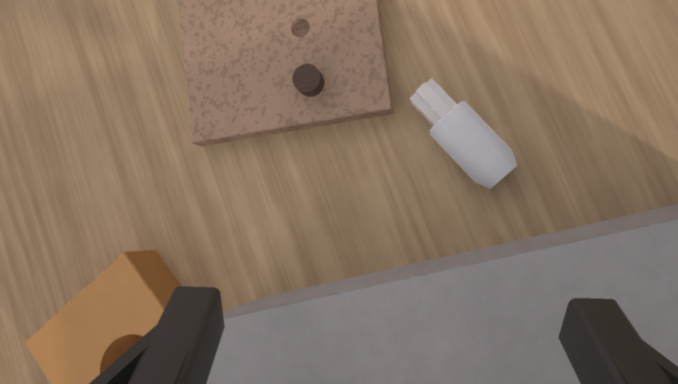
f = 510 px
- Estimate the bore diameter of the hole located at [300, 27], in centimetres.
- 0.8 cm
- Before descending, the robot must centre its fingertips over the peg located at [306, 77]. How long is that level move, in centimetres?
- 8.9 cm
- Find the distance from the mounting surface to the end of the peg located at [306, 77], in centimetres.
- 0.7 cm
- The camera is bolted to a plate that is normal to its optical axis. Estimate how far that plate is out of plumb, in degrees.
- 78 degrees
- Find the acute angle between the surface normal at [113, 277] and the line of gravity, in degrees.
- 0 degrees
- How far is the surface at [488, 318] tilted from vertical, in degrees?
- 90 degrees
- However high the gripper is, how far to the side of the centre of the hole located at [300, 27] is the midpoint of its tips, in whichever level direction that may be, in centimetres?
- 11.3 cm
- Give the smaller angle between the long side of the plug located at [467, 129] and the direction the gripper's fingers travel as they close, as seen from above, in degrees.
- 47 degrees
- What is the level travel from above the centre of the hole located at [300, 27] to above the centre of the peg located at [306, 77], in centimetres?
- 2.4 cm
